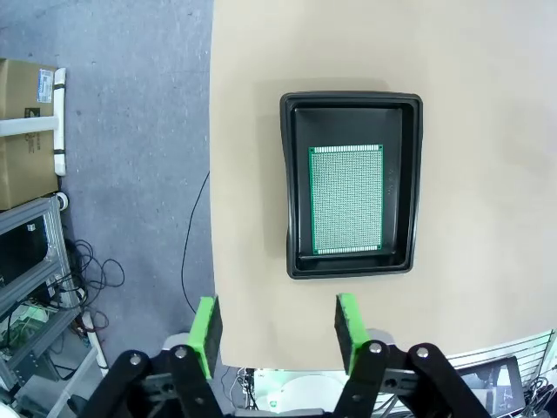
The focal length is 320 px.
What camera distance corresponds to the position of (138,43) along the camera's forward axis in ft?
3.48

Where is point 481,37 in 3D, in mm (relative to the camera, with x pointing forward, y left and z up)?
(276, -242, 210)

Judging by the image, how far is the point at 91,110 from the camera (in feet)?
3.72

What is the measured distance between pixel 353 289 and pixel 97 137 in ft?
4.14

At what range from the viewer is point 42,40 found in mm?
1019

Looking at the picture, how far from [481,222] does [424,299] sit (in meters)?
0.12

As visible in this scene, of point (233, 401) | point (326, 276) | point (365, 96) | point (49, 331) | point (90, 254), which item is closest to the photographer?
point (365, 96)

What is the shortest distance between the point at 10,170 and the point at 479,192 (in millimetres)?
1410

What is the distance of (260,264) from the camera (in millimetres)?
356

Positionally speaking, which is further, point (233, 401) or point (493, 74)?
point (233, 401)

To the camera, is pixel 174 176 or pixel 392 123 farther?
pixel 174 176

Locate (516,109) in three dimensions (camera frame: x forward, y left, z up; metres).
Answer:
(0.298, -0.299, 0.131)

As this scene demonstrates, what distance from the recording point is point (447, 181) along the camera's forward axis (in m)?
0.33

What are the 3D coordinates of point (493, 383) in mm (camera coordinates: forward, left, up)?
(544, -514, -408)

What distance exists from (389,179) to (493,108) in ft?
0.55

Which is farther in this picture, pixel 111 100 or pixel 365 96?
pixel 111 100

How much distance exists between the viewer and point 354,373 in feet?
0.29

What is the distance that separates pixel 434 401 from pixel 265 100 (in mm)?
294

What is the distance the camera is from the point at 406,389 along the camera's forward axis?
9.3 centimetres

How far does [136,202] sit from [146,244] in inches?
7.63

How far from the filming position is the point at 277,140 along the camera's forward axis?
31.7 centimetres

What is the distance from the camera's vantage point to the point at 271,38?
28.7 centimetres

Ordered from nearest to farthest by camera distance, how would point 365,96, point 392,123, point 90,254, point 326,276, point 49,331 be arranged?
point 365,96 → point 392,123 → point 326,276 → point 49,331 → point 90,254
